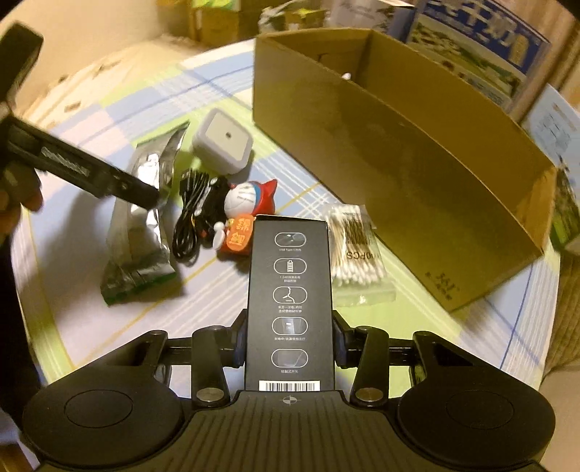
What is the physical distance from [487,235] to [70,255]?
36.7 centimetres

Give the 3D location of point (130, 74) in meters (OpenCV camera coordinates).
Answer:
(-0.724, -0.799, 0.878)

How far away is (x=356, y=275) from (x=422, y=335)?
14.4cm

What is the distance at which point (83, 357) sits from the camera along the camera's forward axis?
0.553 ft

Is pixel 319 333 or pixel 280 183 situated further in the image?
pixel 280 183

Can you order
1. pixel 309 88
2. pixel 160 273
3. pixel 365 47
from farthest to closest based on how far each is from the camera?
pixel 365 47, pixel 309 88, pixel 160 273

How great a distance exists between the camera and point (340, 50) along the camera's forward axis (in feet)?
0.995

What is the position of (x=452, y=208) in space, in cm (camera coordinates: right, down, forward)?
(11.9, -3.1, 17.2)

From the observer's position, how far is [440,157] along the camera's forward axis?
6.17 inches

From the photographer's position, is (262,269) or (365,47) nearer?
(262,269)

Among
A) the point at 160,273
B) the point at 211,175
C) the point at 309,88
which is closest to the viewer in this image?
the point at 160,273

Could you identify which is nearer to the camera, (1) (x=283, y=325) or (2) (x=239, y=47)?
(1) (x=283, y=325)

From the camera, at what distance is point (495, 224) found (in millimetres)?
147

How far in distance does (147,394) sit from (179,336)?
0.156m

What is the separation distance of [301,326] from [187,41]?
5.277 ft

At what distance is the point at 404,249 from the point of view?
9.49 inches

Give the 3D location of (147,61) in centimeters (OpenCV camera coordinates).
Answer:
(-70.3, -93.4, 95.2)

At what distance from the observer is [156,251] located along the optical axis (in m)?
0.179

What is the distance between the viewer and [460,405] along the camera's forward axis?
0.047 m

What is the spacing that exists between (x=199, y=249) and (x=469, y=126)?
1.208 ft

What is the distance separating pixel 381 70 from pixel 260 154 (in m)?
0.243

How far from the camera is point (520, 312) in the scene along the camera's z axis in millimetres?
243

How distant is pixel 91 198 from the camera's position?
243mm
